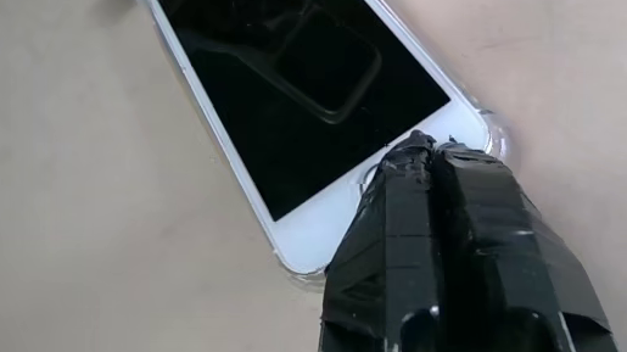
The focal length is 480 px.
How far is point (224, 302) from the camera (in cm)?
11.7
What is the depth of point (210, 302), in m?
0.118
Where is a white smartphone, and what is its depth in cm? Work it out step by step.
Position in the image: (297, 137)
Edges: (210, 130), (396, 17)
Span in pixels = √((396 − 210)² + (130 − 17)²) = 218 px
Physical span ≈ 5.9 cm
Distance = focal length × physical span / span in pixels = 480 × 5.9 / 218 = 13.0 cm
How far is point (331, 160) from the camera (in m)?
0.118
